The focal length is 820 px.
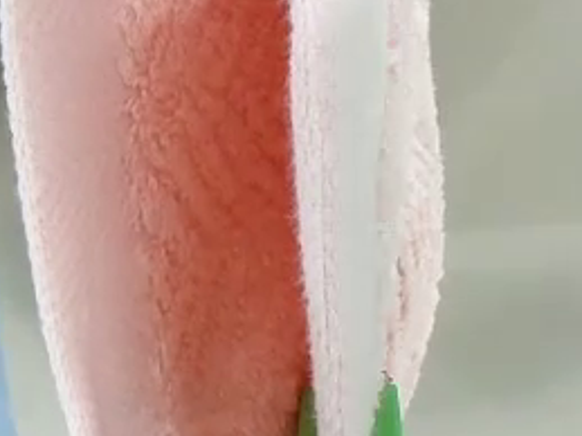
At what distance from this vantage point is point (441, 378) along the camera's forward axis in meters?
0.52

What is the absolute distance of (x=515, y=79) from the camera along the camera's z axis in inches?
18.10

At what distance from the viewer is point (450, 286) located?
50.0 cm

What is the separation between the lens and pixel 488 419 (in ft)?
1.69

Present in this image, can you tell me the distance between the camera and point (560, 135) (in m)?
0.46

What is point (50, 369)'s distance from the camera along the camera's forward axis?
0.58 m

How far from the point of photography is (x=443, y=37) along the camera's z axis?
463mm

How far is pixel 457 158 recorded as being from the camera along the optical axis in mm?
479
